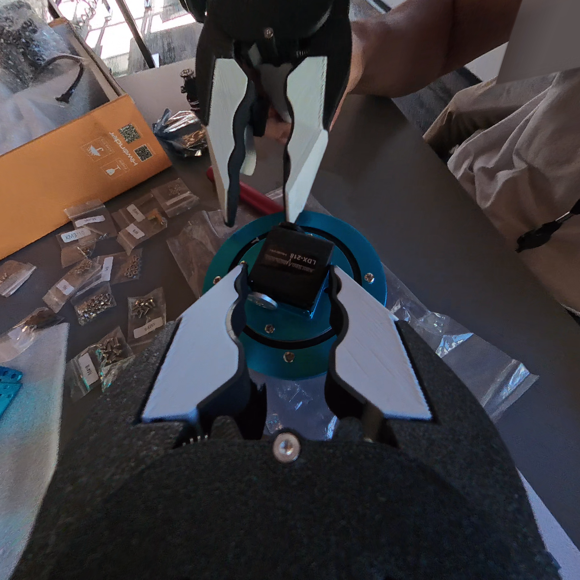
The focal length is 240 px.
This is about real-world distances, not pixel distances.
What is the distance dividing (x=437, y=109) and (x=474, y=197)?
1.574 metres

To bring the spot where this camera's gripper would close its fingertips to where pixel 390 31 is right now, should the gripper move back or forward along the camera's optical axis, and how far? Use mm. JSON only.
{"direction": "forward", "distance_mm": 109}

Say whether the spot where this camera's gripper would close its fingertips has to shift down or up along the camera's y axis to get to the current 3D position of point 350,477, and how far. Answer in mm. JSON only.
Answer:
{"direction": "down", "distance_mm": 51}

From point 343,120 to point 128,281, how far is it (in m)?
0.348

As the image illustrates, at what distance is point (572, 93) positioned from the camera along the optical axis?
0.269m

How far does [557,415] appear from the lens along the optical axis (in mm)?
177

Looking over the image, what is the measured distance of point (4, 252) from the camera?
289mm

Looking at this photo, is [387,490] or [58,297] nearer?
[387,490]

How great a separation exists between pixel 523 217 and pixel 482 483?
0.439 m

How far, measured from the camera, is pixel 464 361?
0.603 feet

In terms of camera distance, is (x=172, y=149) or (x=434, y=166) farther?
(x=172, y=149)

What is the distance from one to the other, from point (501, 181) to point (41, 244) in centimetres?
63.0

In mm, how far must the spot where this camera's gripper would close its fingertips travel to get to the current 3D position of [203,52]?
147

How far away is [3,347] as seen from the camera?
0.761 ft

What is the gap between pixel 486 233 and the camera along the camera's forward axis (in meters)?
0.247

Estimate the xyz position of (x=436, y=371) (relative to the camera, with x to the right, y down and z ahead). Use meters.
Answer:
(0.044, 0.024, 0.073)

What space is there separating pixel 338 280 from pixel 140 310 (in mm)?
217

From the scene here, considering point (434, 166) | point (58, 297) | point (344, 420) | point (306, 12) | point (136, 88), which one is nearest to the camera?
point (344, 420)

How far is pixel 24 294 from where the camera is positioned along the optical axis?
269 millimetres

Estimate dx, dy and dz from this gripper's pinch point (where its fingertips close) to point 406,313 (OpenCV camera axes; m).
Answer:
(0.105, 0.035, 0.066)

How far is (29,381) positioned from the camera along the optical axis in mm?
223

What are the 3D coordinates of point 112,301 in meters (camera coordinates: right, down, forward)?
(-0.184, 0.012, 0.252)

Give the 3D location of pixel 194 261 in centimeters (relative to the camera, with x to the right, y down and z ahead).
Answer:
(-10.2, -3.1, 26.1)

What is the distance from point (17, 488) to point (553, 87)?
0.665 m

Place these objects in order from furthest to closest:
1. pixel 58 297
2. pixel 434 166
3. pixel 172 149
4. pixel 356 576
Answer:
pixel 172 149 → pixel 434 166 → pixel 58 297 → pixel 356 576

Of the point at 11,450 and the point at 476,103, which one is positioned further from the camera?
the point at 476,103

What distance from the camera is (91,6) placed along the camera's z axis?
268.8cm
